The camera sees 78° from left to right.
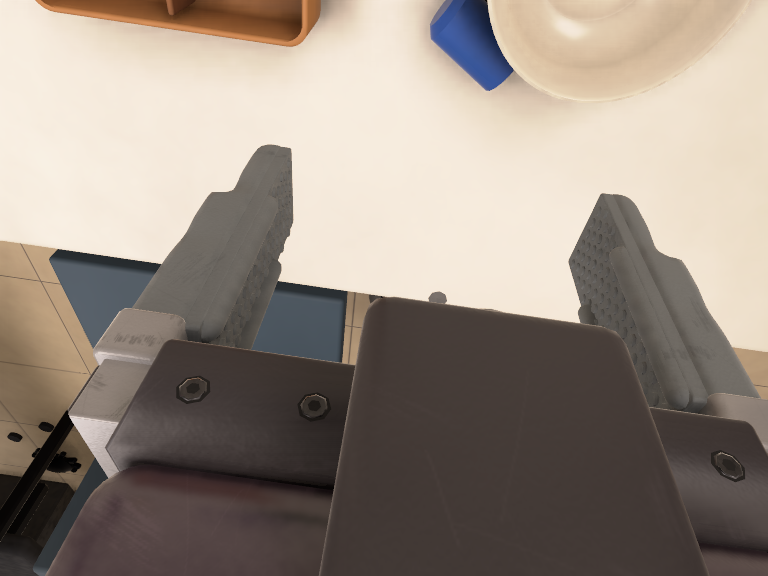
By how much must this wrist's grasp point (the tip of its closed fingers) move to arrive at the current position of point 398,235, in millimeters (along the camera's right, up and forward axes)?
(-7, 11, 181)

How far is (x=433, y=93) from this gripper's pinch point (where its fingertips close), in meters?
0.139

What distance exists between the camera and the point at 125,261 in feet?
2.537

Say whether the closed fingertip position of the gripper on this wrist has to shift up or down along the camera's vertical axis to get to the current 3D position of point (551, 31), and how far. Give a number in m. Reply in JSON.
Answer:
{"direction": "up", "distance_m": 0.097}

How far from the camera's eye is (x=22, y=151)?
1.045ft

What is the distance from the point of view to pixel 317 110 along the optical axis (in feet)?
0.917

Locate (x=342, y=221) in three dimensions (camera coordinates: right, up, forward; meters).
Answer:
(-0.029, 0.046, 0.333)

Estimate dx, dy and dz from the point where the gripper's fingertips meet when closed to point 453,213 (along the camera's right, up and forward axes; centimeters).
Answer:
(2.9, 2.4, 16.4)

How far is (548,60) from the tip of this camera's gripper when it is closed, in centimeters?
12.4

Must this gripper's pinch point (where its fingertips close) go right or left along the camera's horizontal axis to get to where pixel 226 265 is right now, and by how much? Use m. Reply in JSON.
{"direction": "left", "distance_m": 0.052}

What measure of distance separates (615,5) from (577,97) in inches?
2.00

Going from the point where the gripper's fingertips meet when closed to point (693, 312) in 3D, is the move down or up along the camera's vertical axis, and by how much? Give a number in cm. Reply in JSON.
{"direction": "down", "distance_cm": 3.2}

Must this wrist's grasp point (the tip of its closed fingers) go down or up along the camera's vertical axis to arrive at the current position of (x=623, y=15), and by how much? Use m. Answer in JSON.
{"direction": "up", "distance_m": 0.102}

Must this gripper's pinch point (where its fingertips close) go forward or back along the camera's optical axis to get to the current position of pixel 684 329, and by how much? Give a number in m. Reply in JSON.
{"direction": "back", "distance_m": 0.052}

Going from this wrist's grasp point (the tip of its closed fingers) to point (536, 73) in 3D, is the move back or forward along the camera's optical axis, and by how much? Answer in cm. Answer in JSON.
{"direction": "forward", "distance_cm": 6.1}

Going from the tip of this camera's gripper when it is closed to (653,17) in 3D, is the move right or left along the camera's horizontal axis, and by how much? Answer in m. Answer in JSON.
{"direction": "right", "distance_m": 0.106}

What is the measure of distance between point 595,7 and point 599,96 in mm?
47

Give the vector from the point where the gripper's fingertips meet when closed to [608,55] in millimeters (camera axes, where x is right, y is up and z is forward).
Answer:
(90, 85, 73)

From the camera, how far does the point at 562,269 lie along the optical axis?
0.343m

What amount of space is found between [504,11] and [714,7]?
0.085 metres
